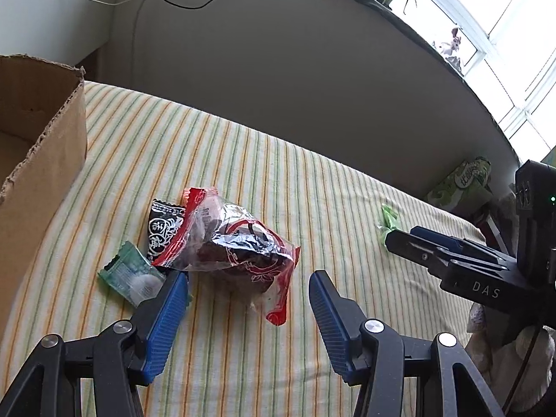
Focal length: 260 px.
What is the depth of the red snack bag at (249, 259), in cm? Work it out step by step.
Physical size ≈ 6.4 cm
Edges: (181, 225), (290, 279)
Size in pixels = sqrt((290 - 181)^2 + (279 - 225)^2) = 122 px
Distance = focal length * physical size / size in pixels = 260 * 6.4 / 122 = 13.6 cm
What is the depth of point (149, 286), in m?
0.12
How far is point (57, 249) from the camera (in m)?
0.11
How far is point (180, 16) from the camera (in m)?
0.43
